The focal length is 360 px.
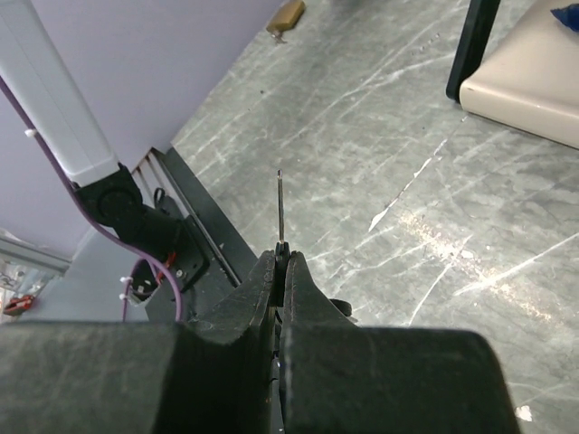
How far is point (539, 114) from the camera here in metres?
0.260

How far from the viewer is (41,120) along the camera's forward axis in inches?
14.21

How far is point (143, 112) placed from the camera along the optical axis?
688mm

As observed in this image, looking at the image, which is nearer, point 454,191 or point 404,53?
point 454,191

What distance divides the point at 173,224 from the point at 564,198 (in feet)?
1.441

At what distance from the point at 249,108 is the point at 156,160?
244 mm

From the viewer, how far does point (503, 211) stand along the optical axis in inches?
10.56

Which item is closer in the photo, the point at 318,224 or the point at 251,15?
the point at 318,224

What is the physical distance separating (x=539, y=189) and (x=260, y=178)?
0.312 m

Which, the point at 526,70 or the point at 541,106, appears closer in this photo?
the point at 541,106

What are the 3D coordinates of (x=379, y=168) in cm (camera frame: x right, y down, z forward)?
(8.4, -4.7, 35.9)

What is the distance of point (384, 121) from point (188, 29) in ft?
1.547

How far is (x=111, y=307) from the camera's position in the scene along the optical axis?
54.8cm

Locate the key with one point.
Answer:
(280, 206)

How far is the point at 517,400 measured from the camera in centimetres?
21.4

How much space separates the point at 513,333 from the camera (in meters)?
0.230

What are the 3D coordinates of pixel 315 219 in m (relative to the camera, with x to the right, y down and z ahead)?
(0.021, 0.005, 0.381)

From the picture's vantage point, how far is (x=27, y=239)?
0.688m
